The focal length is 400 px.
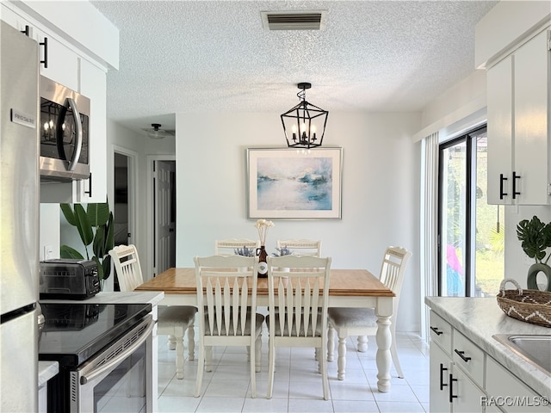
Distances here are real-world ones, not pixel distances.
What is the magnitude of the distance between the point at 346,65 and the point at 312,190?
1815 mm

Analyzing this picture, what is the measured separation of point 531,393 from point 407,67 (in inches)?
98.1

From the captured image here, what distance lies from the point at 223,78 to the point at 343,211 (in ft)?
6.88

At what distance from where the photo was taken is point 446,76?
3.28 m

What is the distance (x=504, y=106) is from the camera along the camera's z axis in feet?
6.70

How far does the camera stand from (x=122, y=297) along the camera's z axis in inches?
85.0

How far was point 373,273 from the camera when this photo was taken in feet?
15.0

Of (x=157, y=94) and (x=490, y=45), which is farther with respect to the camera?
(x=157, y=94)

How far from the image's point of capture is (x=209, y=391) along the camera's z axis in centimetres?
300

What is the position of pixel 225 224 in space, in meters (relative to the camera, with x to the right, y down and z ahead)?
(-0.58, 0.21, 4.67)

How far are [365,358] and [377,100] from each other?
253 cm

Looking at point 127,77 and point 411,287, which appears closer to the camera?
point 127,77

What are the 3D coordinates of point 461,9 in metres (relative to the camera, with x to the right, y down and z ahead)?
(0.99, -1.05, 2.11)

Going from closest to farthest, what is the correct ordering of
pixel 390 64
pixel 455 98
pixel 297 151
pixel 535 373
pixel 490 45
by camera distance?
pixel 535 373 < pixel 490 45 < pixel 390 64 < pixel 455 98 < pixel 297 151

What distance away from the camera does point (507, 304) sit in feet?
5.73

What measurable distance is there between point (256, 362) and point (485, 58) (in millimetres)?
2745

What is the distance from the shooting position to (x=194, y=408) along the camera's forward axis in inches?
108

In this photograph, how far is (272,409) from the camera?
8.93 ft

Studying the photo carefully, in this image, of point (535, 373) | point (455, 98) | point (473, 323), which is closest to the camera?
point (535, 373)

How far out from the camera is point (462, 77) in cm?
332

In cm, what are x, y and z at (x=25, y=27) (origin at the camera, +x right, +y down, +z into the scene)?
(-108, -78, 171)

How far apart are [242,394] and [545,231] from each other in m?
2.28

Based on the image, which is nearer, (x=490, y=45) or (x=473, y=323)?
(x=473, y=323)
